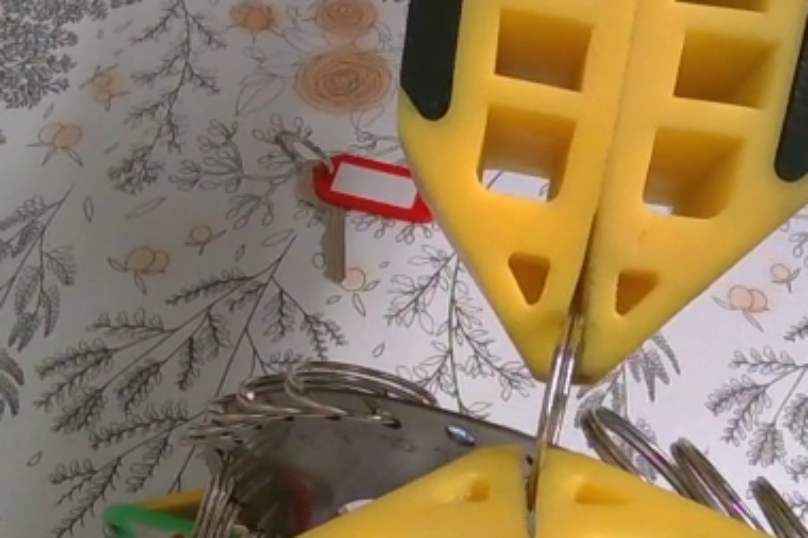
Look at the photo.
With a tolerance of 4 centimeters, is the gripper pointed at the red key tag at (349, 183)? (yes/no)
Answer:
no
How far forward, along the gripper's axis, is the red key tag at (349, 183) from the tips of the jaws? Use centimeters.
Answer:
19.9
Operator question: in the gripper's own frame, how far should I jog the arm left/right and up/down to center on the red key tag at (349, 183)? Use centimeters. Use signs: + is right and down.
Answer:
(-6.2, 5.7)
